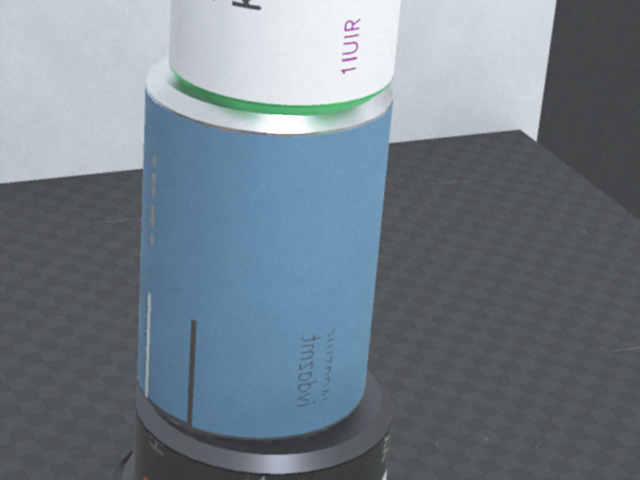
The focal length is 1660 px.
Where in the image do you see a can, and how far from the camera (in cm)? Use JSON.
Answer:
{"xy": [257, 262], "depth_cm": 48.2}

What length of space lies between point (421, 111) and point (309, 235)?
45.0 centimetres

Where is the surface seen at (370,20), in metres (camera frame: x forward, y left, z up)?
(0.460, -0.014, 0.061)

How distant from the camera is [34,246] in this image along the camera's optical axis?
0.78 metres

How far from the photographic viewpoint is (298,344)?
497 millimetres

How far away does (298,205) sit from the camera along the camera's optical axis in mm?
476

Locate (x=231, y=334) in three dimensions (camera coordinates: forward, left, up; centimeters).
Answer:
(49.4, 2.6, -2.8)

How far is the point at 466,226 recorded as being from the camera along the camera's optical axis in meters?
0.83

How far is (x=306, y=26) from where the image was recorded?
45.0cm

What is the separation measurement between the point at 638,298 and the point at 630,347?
0.160ft

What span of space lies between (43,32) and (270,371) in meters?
0.36

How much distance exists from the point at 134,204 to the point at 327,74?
38.2 cm

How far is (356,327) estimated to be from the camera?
0.51 metres

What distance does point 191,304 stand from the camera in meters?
0.49

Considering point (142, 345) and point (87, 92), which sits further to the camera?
point (87, 92)

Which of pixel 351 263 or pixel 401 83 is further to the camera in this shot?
pixel 401 83

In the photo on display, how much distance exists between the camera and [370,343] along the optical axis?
0.72 metres

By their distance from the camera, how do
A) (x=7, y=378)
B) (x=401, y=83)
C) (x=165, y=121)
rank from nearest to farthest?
(x=165, y=121) < (x=7, y=378) < (x=401, y=83)
